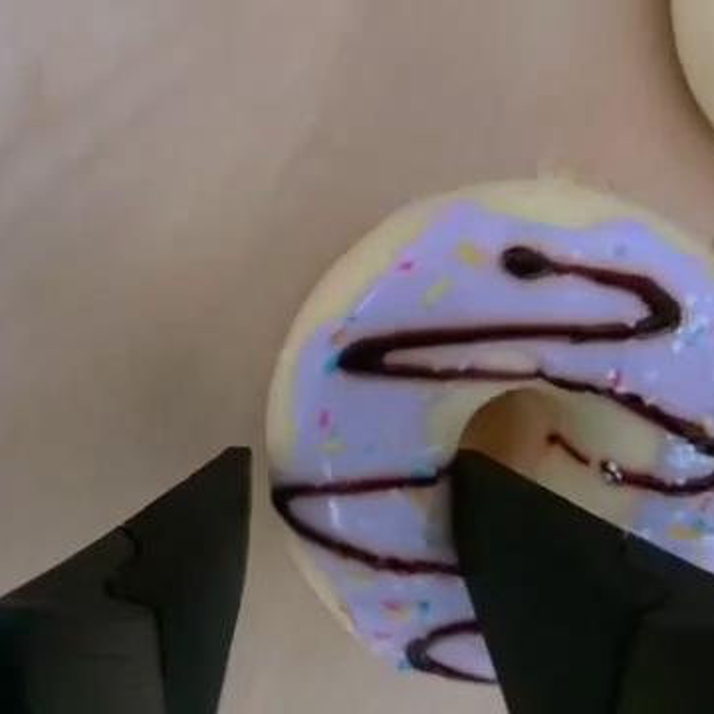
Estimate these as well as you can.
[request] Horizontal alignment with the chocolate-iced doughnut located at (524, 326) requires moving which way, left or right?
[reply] right
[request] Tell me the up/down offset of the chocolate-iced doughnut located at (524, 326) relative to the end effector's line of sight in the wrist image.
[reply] up: 3.0cm
